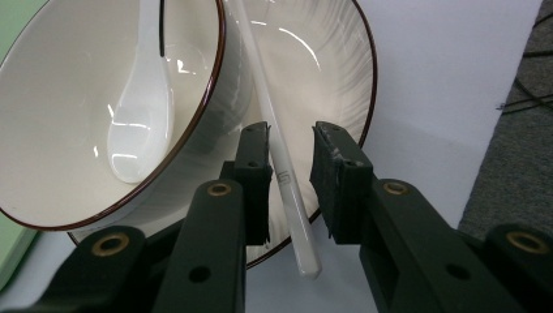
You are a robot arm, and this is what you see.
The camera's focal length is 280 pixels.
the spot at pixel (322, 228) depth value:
5 inches
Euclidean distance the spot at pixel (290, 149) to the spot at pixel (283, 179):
2 inches
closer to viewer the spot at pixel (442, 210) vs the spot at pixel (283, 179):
The spot at pixel (283, 179)
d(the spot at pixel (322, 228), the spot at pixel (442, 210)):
2 inches
